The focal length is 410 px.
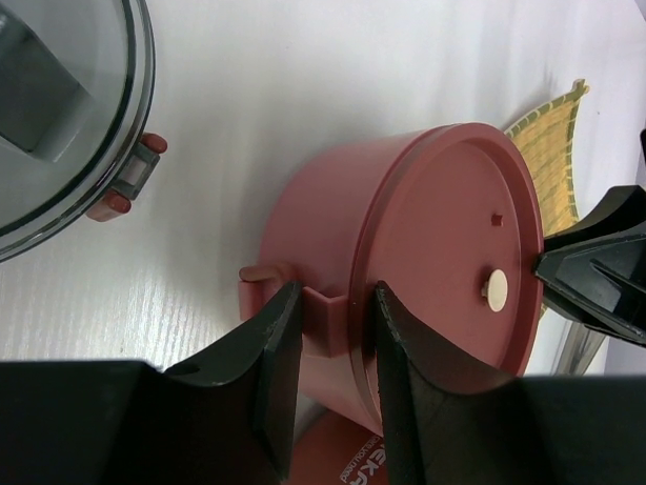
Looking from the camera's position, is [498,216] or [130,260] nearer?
[130,260]

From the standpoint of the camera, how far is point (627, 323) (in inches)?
8.73

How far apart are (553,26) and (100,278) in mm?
454

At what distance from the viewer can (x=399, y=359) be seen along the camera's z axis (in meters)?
0.083

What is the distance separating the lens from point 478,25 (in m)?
0.313

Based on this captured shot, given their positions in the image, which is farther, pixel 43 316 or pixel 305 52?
pixel 305 52

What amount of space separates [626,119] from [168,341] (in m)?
0.680

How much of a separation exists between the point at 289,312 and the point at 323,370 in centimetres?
4.3

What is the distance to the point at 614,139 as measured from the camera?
0.556 metres

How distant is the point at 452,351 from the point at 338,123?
177mm

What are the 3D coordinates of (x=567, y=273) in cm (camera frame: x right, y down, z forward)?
(13.5, 1.7, 22.2)

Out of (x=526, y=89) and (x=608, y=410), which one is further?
(x=526, y=89)

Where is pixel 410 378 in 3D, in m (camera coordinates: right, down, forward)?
(0.014, 0.022, 0.067)

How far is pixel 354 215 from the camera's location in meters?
0.143

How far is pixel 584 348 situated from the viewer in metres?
0.535

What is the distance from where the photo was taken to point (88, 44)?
0.123 meters

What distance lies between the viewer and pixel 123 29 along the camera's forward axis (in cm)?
12.7

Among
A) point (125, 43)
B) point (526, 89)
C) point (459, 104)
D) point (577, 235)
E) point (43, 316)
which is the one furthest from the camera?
point (526, 89)

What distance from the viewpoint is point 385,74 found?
0.254 metres

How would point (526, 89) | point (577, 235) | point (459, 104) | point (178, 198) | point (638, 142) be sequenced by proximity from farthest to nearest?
point (638, 142), point (526, 89), point (459, 104), point (577, 235), point (178, 198)

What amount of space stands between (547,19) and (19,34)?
44.2 centimetres

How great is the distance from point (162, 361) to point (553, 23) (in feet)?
1.493

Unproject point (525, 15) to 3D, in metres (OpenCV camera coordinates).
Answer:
(0.181, -0.203, 0.358)
